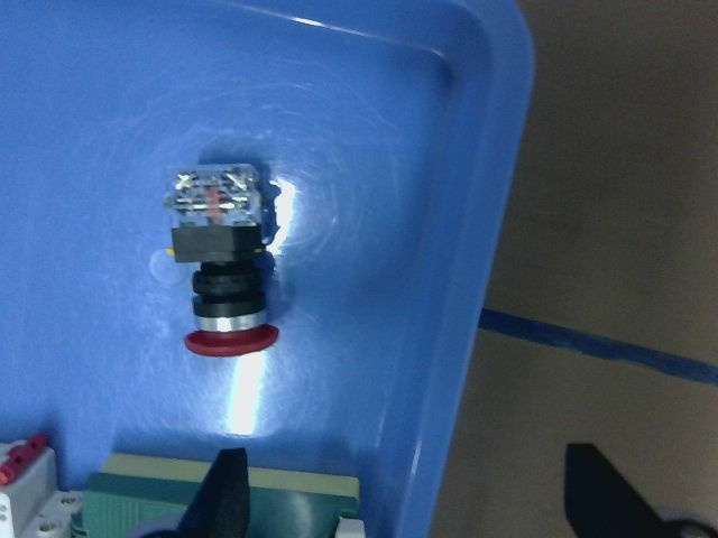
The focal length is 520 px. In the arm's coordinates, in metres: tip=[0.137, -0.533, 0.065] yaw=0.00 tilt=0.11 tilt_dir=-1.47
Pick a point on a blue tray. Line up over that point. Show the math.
Blue tray: pixel (379, 109)
Going straight down, the gripper lands at: (388, 366)
Gap right in the picture ≈ -0.003 m
Gap up in the picture ≈ 0.110 m
Picture right, in the arm's axes = (cos(yaw), sin(yaw)) = (cos(0.00), sin(0.00)) = (1.000, 0.000)
Picture up, in the arm's axes = (-sin(yaw), cos(yaw)) = (0.000, 1.000)
Move = gap right × picture right + gap up × picture up = -0.003 × (1.000, 0.000) + 0.110 × (0.000, 1.000) = (-0.003, 0.110) m
New position = tip + move = (0.137, -0.533) + (-0.003, 0.110) = (0.134, -0.423) m
Distance to move = √((-0.003)² + 0.110²) = 0.110 m
Already lined up (within 0.02 m)? 0.110 ≥ 0.02, so no
